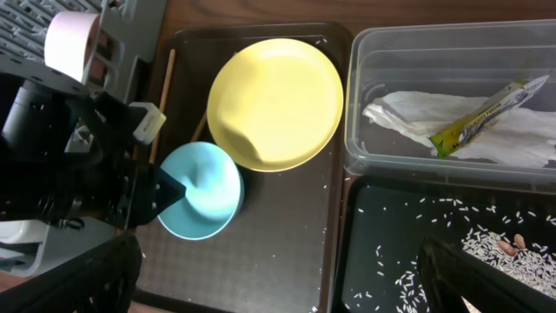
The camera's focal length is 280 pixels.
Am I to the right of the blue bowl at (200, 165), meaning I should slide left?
Yes.

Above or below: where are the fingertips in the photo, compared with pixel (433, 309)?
Above.

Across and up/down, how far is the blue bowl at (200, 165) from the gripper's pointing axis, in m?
0.107 meters left, then 0.105 meters down.

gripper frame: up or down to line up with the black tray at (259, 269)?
Down.

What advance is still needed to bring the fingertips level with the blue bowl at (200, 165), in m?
0.278 meters.

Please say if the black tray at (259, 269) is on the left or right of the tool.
Left.

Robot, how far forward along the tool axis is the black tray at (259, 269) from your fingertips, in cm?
19.2 centimeters.

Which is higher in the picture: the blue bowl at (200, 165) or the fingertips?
The blue bowl at (200, 165).

